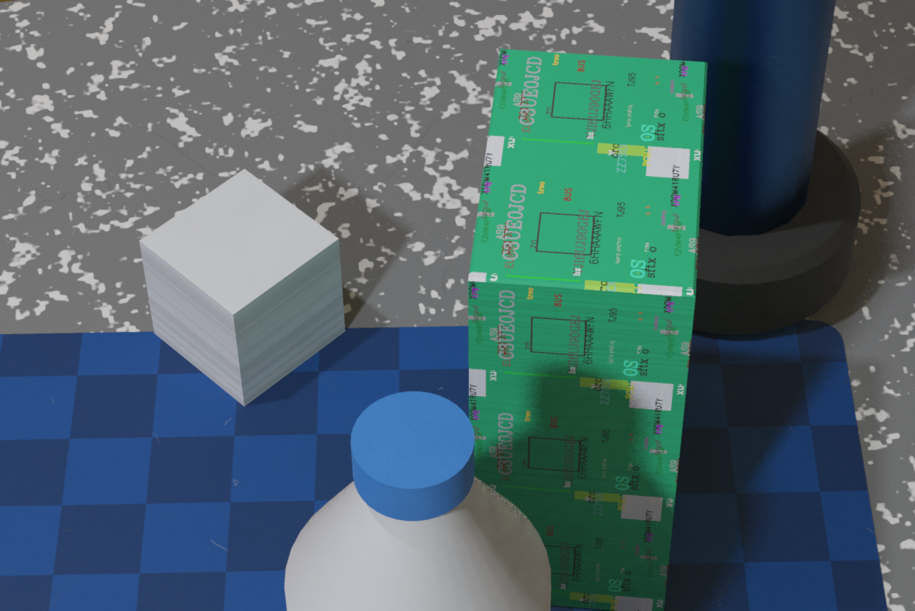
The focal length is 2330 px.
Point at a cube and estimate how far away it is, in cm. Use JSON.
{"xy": [244, 285], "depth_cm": 79.1}
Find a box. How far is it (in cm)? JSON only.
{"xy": [587, 310], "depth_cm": 65.1}
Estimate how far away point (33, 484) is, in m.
0.797
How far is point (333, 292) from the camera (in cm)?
82.1
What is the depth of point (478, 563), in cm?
58.0
